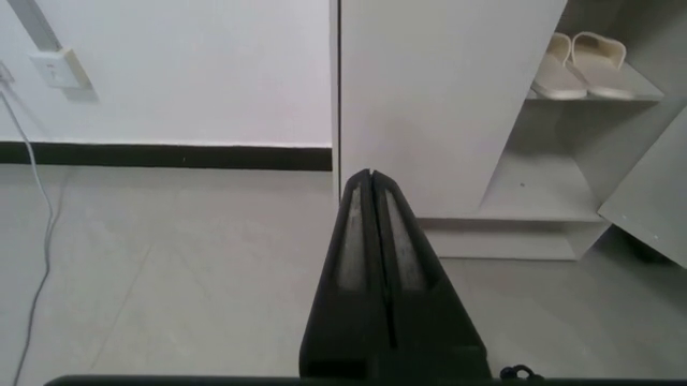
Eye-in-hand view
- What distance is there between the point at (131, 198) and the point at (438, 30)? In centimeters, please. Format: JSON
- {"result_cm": 72}
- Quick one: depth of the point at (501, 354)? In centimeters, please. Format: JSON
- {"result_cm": 57}
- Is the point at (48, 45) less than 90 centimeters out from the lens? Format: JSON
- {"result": true}
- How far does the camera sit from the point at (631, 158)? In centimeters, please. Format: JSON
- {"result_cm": 52}
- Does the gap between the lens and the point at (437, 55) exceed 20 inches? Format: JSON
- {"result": false}
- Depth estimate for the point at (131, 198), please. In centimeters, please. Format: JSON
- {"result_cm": 77}
